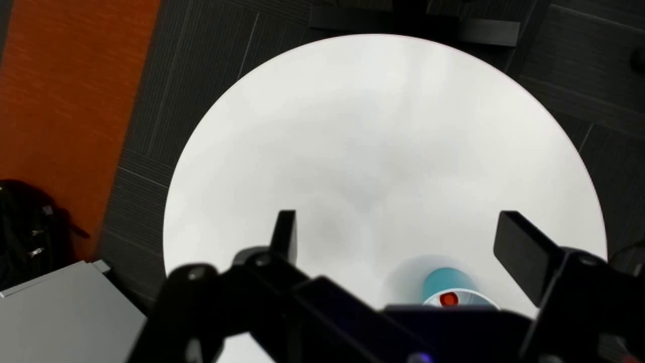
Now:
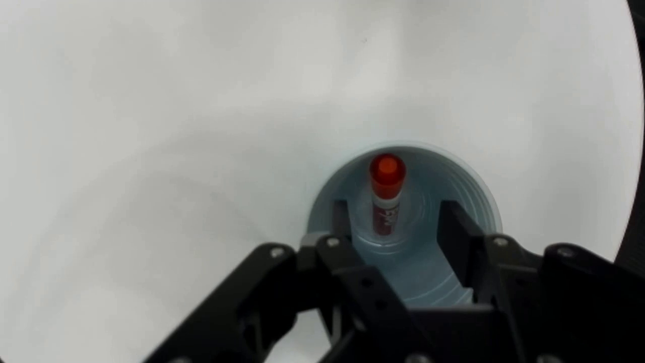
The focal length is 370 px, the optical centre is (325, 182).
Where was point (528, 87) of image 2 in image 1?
[520, 208]
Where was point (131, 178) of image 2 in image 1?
hidden
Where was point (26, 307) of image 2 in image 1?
out of view
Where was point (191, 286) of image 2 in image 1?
hidden
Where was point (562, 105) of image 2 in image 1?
[544, 216]
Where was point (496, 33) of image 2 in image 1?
[494, 180]
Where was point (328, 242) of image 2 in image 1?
on the gripper
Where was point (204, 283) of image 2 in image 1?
hidden
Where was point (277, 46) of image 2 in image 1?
[364, 205]
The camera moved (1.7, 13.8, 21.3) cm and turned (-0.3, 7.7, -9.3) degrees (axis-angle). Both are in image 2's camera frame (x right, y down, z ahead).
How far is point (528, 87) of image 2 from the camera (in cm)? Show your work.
In image 1: (520, 208)
Lens distortion: small
Corrected for the turn = (520, 208) rotated by (0.3, -7.7, 9.3) degrees = (454, 230)
Shift in y = 230 - 87 = 143 px
Pixels from centre = 230 - 182 = 48 px
Depth = (focal length × move down - pixels from centre × move ahead) / shift = (370 × 13.8 - 48 × 21.3) / 143 = (5106 - 1022.4) / 143 = 4083.6 / 143 = 28.6 cm
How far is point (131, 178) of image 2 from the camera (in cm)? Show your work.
In image 1: hidden, so can't triangulate
Depth by eye ≈ 30.7 cm
